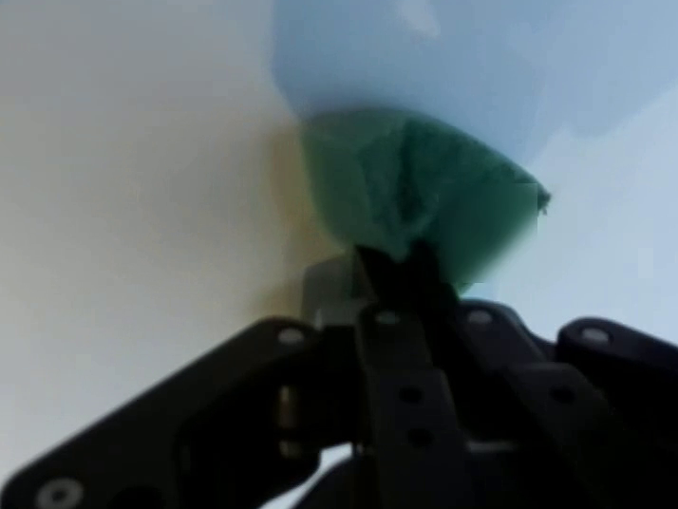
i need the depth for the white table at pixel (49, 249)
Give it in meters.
0.164 meters

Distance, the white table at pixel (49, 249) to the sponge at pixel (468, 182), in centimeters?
9.8 centimeters

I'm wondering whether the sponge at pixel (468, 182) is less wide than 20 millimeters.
no

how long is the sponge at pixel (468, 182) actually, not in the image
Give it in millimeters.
56 millimeters

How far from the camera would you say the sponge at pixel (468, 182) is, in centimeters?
15.8 centimeters

